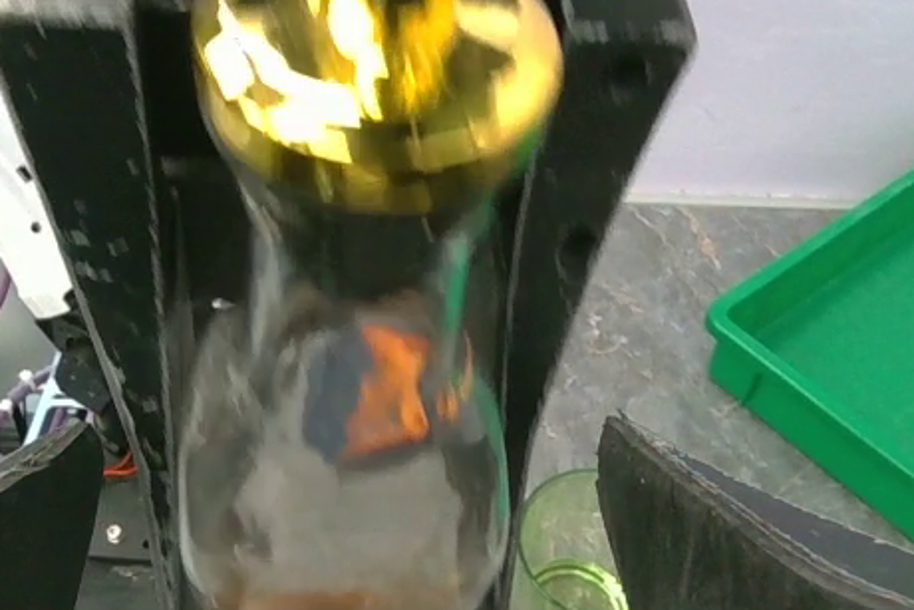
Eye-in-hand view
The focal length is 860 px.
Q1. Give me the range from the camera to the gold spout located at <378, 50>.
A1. About 2.9 inches.

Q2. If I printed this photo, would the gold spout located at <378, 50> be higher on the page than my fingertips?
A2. Yes.

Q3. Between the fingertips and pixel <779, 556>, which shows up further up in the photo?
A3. The fingertips.

